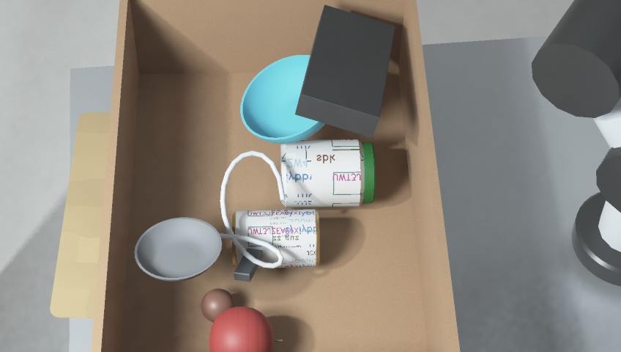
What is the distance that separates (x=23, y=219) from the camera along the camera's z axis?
8.484 feet

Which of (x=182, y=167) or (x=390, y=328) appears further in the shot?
(x=182, y=167)

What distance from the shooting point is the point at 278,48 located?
1822 mm

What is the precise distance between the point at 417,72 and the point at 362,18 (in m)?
0.13

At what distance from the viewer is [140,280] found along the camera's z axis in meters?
1.63

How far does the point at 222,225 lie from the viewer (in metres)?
1.69

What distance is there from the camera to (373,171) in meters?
1.65

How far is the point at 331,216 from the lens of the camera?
1.70 metres

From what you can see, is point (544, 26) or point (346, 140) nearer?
point (346, 140)

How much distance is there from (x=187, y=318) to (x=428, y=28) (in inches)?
59.36

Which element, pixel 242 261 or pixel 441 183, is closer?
pixel 242 261

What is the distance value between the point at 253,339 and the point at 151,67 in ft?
1.71

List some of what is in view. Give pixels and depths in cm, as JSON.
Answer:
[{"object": "block", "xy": [247, 266], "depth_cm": 155.9}, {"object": "ball", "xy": [216, 303], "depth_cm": 156.5}]

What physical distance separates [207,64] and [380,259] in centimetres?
40.6

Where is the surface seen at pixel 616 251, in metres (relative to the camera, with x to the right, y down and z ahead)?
(0.393, 0.097, 1.637)

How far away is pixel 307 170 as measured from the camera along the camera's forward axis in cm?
164.5

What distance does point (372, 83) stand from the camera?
160.8 cm

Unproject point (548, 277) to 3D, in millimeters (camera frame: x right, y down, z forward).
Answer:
(309, 132, 1651)
